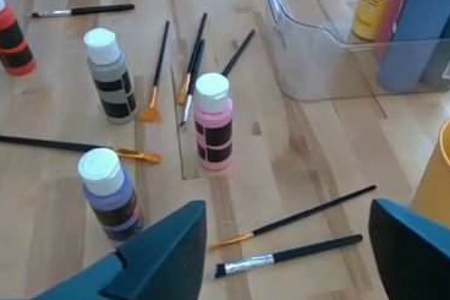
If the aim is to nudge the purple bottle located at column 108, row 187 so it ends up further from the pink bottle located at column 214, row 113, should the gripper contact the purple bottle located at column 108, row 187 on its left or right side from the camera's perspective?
right
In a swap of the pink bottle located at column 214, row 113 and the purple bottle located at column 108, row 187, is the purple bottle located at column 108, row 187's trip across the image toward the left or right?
right
